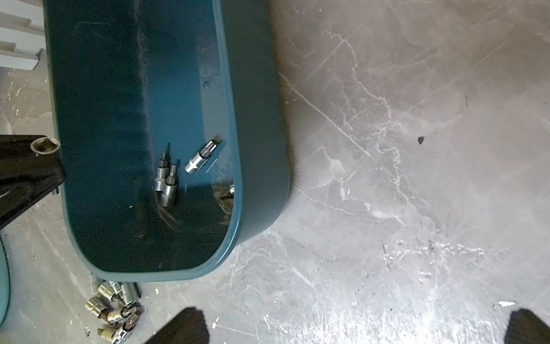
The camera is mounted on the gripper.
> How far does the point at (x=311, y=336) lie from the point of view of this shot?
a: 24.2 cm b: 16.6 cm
a
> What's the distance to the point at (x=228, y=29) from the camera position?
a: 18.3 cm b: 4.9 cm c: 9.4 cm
a
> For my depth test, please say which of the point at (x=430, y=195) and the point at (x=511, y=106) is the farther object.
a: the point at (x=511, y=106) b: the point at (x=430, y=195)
b
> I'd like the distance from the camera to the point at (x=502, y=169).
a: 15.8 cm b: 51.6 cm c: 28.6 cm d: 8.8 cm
a
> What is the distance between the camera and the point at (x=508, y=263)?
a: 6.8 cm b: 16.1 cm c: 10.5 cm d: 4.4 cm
b
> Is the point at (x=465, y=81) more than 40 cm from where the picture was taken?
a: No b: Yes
a
